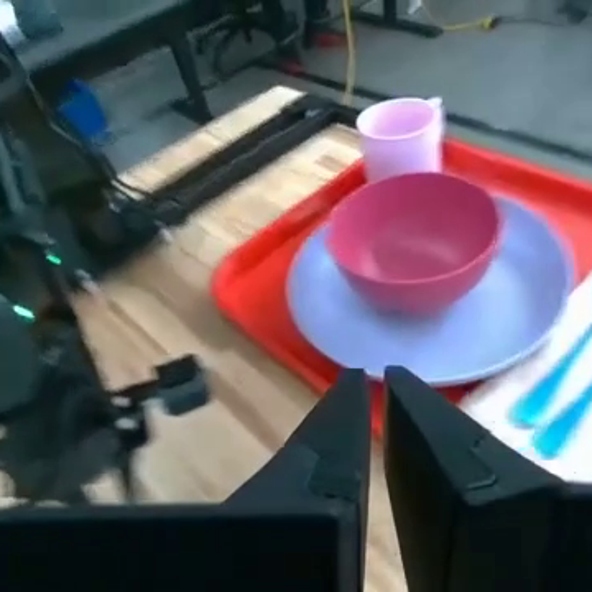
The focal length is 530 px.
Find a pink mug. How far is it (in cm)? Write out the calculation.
Pixel: (403, 122)
Endpoints: (361, 143), (443, 131)
Apparent span = √((443 - 361)² + (143 - 131)²) = 83 px
Actual span ≈ 8.8 cm
Distance = focal length × actual span / apparent span = 530 × 8.8 / 83 = 56.2 cm
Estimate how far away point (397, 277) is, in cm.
50.3
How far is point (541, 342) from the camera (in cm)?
40.9
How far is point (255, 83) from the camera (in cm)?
315.9
